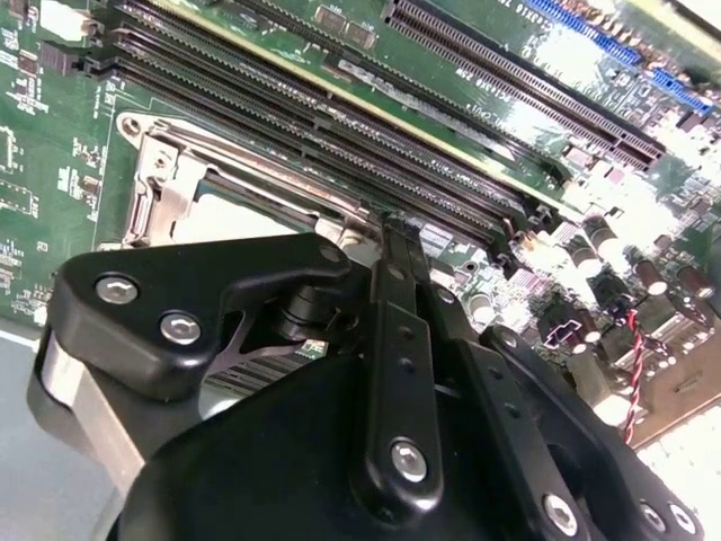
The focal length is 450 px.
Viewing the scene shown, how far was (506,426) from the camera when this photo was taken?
0.079 meters

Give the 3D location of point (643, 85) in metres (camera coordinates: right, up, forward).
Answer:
(0.081, 0.052, 0.126)

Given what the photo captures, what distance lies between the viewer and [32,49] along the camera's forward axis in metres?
0.131

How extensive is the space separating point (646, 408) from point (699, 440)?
0.019 m

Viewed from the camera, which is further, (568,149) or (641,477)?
(568,149)

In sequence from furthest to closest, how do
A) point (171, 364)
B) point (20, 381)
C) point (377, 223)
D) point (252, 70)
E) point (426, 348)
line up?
point (20, 381) > point (377, 223) > point (252, 70) > point (426, 348) > point (171, 364)

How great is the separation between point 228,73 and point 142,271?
0.074 m

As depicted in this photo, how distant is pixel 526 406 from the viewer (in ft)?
0.287

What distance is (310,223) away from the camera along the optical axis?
6.13 inches

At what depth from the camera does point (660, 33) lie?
0.064 meters

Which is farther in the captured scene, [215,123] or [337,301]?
[215,123]

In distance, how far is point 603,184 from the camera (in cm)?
14.4

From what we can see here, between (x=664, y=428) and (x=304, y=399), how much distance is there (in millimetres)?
152

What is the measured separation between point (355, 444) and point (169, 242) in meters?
0.122

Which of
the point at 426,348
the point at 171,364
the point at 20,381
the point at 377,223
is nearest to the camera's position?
the point at 171,364

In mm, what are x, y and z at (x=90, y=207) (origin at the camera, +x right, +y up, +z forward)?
(-99, 22, 163)

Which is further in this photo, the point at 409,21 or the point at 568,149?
the point at 568,149

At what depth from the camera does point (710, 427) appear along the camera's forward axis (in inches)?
5.83

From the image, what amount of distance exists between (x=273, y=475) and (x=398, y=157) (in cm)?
10.4

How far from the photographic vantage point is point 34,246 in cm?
17.5

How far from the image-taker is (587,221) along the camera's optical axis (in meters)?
0.153

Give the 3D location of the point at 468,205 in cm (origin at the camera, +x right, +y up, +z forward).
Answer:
(3.6, 2.0, 14.8)

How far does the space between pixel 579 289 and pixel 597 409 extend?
0.047 metres
